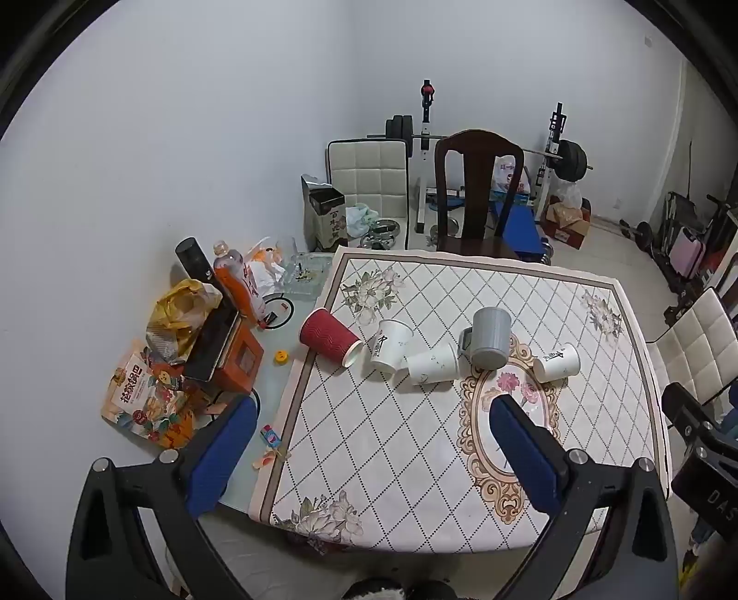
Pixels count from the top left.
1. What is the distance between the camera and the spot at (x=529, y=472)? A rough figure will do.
0.07 m
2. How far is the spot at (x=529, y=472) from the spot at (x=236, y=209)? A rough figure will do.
0.81 m
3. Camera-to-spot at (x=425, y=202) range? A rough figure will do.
2.17 m
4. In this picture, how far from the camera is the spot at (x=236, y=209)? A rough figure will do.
0.67 m
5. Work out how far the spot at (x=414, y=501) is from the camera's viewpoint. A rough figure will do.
0.38 m
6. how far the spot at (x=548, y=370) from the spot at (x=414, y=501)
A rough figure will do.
0.34 m
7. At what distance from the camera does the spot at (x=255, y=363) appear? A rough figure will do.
0.56 m
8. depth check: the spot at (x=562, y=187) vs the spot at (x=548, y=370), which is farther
the spot at (x=562, y=187)
